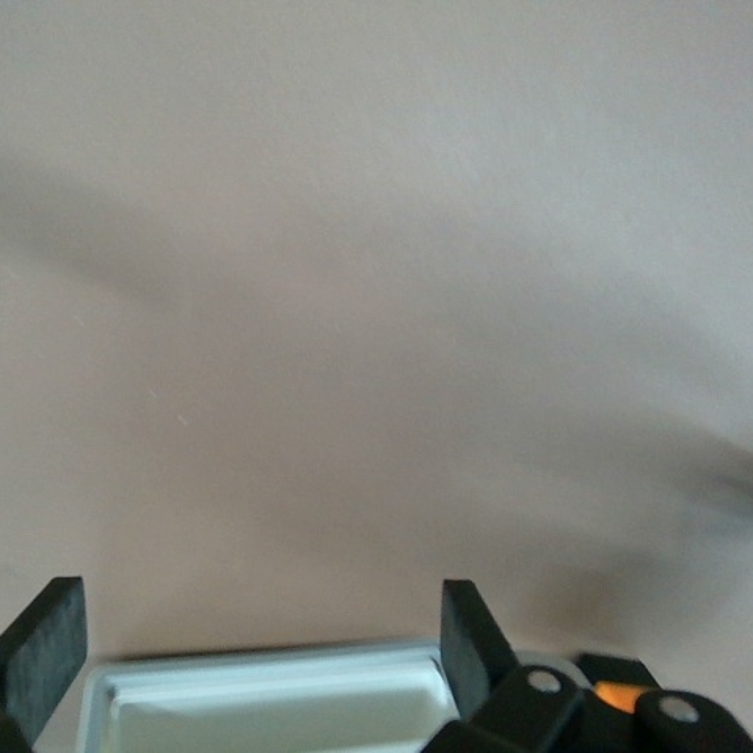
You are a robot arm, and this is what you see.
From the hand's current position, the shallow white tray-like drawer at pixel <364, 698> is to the right.
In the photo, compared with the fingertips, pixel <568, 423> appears higher.
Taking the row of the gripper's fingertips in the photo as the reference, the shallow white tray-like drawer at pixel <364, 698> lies below it.
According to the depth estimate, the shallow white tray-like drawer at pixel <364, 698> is 49.1 centimetres from the camera.
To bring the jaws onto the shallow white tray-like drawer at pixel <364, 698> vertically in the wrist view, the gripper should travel 22.2 centimetres down.
